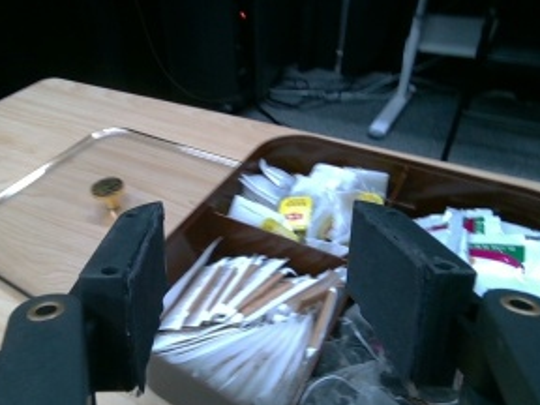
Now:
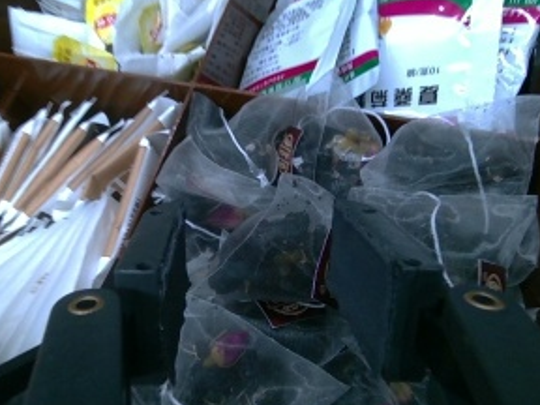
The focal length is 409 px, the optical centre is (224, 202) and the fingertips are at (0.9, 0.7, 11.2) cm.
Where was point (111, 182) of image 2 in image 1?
[310, 306]
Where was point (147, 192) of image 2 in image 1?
[336, 317]
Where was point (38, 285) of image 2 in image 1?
[262, 358]
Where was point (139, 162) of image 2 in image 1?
[329, 299]
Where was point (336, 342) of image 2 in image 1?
out of view
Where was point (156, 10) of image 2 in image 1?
[331, 219]
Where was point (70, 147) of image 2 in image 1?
[272, 282]
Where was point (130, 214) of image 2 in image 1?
[326, 327]
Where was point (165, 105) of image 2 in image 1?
[345, 272]
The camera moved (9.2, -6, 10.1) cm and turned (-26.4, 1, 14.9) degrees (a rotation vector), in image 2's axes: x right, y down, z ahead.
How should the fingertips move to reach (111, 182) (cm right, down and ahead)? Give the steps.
In image 1: (310, 306)
Lens distortion: small
With the camera's turn undone = (310, 306) rotated by (26.4, -1, -14.9) degrees = (302, 91)
Shift in x = 302 - 111 = 191 px
Pixels from centre = 302 - 224 = 78 px
Depth = (focal length * move right - pixels from centre * move ahead) / shift = (409 * 9.2 - 78 * 10.1) / 191 = (3762.8 - 787.8) / 191 = 2975 / 191 = 15.6 cm
Right of the camera = (x - centre x) * depth / focal length = (111 - 224) * 15.6 / 409 = -4.3 cm
Down from the camera = (y - centre y) * depth / focal length = (182 - 202) * 15.6 / 409 = -0.8 cm
Offset = (right, down, depth) - fingertips = (-4.3, -0.8, 15.6) - (0.9, 0.7, 11.2) = (-5.2, -1.5, 4.4) cm
Between the fingers? no
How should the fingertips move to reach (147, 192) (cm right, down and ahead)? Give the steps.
In image 1: (336, 317)
Lens distortion: small
With the camera's turn undone = (336, 317) rotated by (26.4, -1, -14.9) degrees = (329, 95)
Shift in x = 329 - 147 = 182 px
Pixels from centre = 329 - 224 = 105 px
Depth = (focal length * move right - pixels from centre * move ahead) / shift = (409 * 9.2 - 105 * 10.1) / 182 = (3762.8 - 1060.5) / 182 = 2702.3 / 182 = 14.8 cm
Right of the camera = (x - centre x) * depth / focal length = (147 - 224) * 14.8 / 409 = -2.8 cm
Down from the camera = (y - centre y) * depth / focal length = (192 - 202) * 14.8 / 409 = -0.4 cm
Offset = (right, down, depth) - fingertips = (-2.8, -0.4, 14.8) - (0.9, 0.7, 11.2) = (-3.7, -1.1, 3.6) cm
Between the fingers? no
